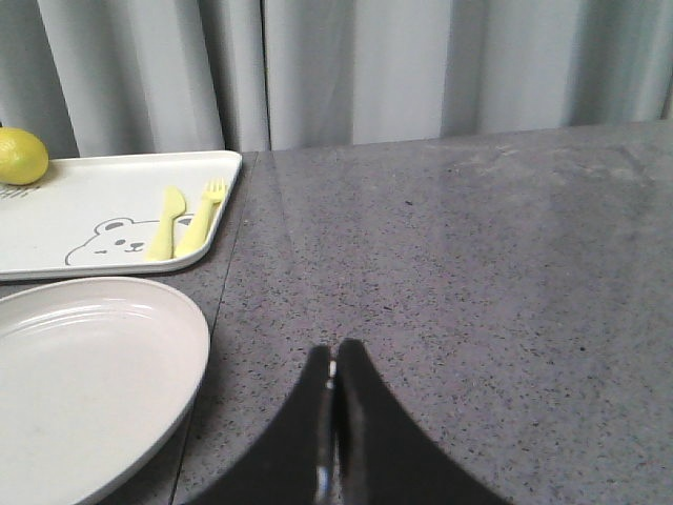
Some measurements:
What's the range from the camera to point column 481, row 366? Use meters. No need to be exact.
0.32 meters
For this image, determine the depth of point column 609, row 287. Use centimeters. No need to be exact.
38 centimeters
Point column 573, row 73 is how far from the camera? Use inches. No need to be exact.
27 inches
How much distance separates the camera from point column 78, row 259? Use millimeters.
459 millimeters
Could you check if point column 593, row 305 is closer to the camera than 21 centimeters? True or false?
false
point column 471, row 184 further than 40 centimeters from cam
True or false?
true
